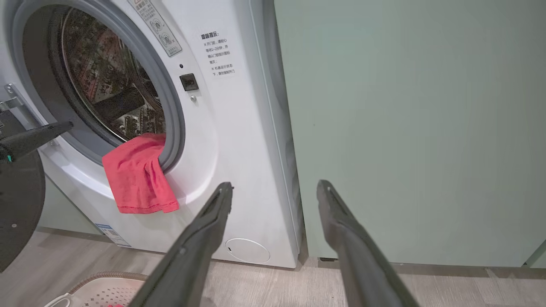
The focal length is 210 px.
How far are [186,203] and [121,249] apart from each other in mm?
472

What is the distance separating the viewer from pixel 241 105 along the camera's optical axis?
0.274 m

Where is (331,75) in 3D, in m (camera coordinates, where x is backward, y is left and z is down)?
(-0.237, -0.068, -0.091)

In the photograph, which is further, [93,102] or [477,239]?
[93,102]

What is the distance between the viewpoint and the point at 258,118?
0.921ft

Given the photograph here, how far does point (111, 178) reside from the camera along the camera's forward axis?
1.421 feet

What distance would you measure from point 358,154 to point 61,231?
1.182 meters

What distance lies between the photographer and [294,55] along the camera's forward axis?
23.3 cm

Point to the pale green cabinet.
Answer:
(405, 128)

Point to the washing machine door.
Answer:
(19, 204)

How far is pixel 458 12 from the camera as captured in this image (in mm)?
183

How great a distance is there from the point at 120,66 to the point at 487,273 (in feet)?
3.555

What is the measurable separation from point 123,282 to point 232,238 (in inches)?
9.66

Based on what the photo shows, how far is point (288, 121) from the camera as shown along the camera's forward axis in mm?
299

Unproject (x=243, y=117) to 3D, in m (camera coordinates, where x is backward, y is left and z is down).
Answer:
(-0.284, 0.039, -0.050)

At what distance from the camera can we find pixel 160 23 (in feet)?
0.829

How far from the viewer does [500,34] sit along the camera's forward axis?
185mm

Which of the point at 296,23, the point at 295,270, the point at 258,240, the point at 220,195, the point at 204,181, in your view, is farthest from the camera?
the point at 295,270

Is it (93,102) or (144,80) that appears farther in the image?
(144,80)
